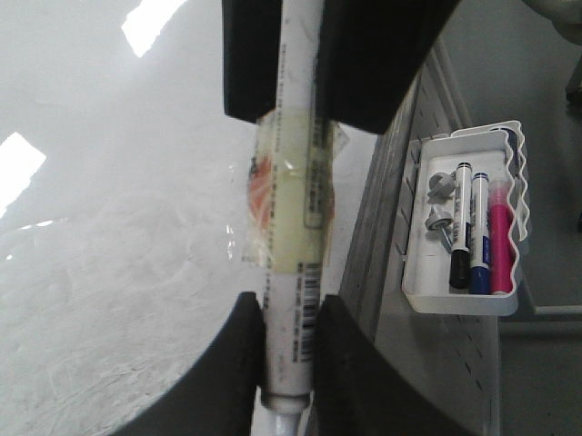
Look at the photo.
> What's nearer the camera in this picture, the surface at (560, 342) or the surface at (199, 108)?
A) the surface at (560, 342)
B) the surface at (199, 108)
B)
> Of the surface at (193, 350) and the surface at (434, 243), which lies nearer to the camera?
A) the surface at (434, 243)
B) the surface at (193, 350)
B)
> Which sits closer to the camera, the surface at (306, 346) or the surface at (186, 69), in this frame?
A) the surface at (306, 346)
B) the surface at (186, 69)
A)
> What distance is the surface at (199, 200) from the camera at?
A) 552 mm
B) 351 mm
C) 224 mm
C)
